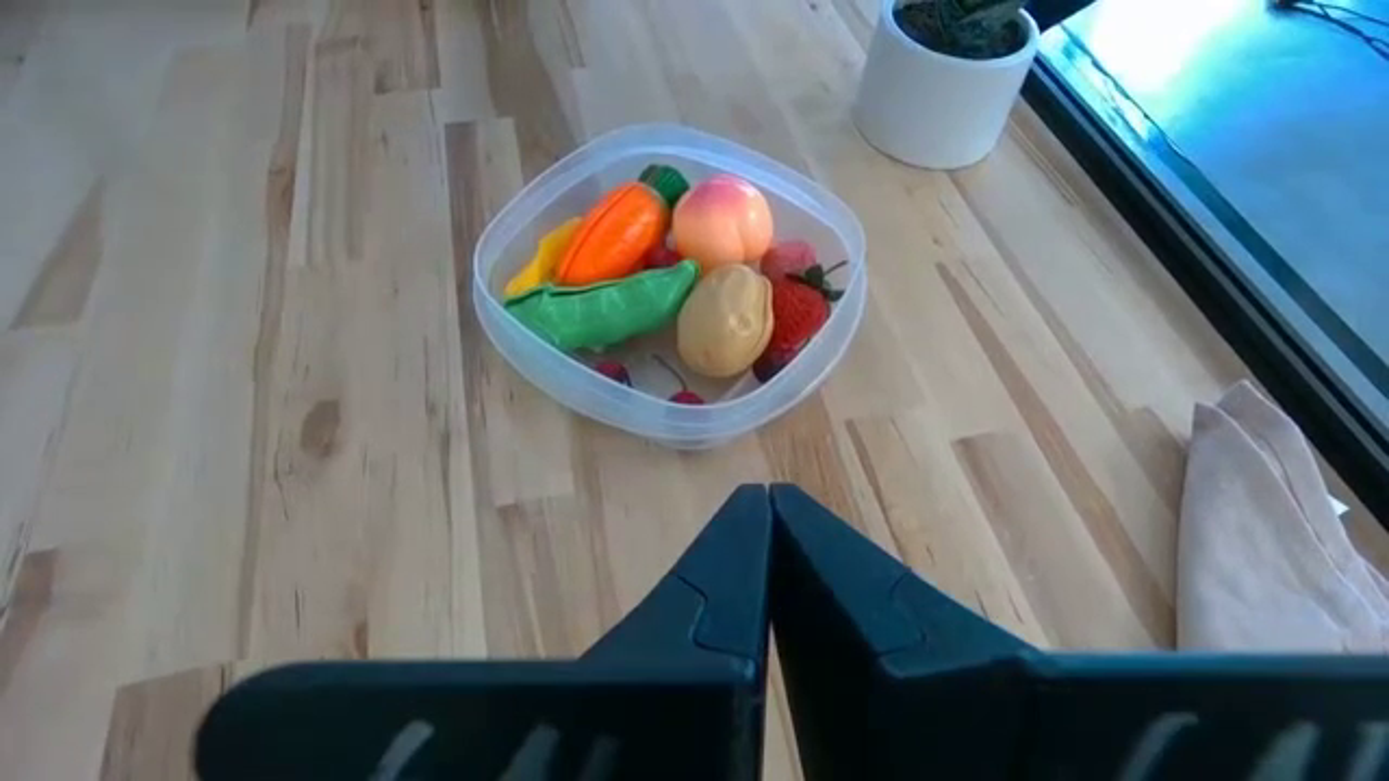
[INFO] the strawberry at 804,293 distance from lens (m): 0.354
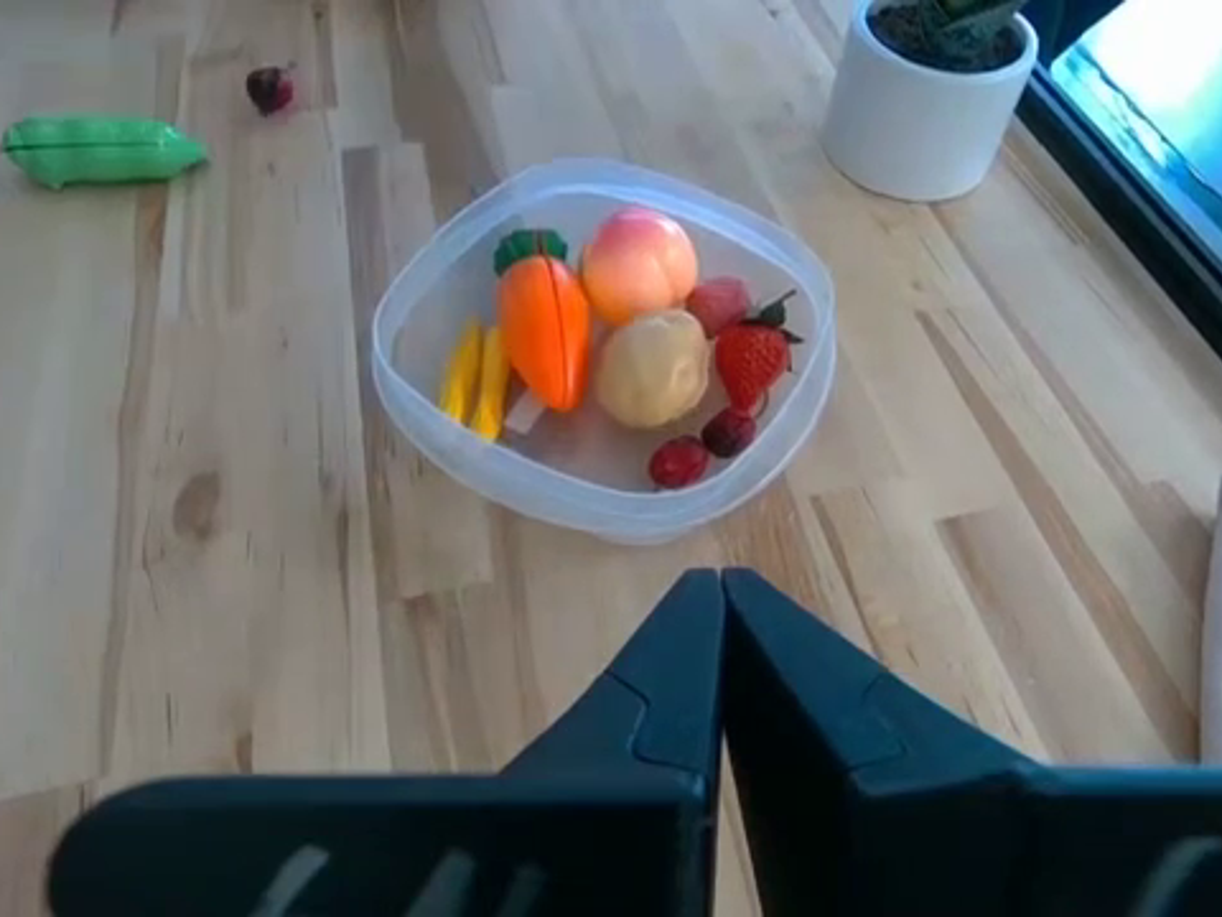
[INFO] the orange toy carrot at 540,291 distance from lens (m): 0.349
